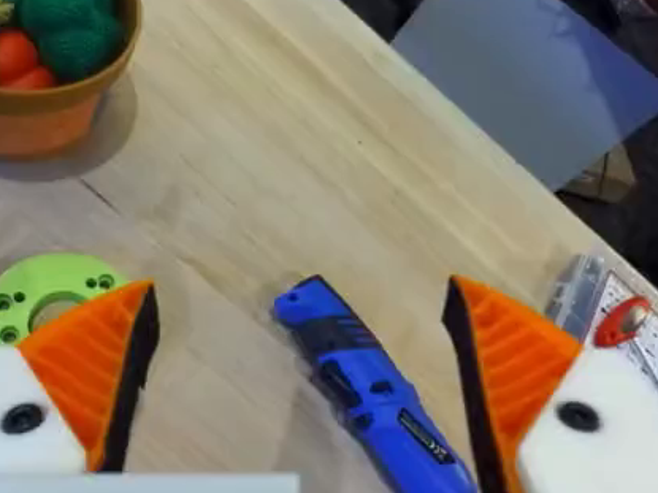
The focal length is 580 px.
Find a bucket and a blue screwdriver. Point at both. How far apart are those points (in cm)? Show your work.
Bucket: pixel (7, 124), depth ≈ 31.4 cm
Blue screwdriver: pixel (367, 387), depth ≈ 38.0 cm
Offset across the image ≈ 25.7 cm
Depth offset = 38.0 - 31.4 = 6.6 cm
Total distance = √(offset across the image² + depth offset²) = √(25.7² + 6.6²) = 26.5 cm
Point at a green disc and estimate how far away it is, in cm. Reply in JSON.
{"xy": [53, 279], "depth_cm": 34.1}
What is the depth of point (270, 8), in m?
0.519
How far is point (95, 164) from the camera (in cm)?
39.8
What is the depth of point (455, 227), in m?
0.521
